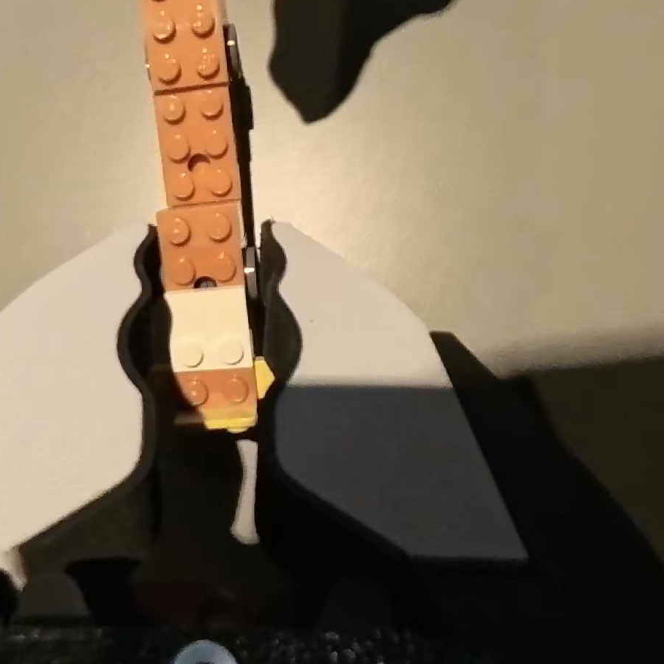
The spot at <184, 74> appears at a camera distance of 11 cm.
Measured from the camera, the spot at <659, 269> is 15 cm away.
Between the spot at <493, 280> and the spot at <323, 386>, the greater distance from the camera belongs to the spot at <493, 280>.
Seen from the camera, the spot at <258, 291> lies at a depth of 13 cm.
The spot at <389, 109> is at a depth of 15 cm.
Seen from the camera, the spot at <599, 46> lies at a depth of 15 cm.
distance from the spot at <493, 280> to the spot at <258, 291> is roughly 6 cm
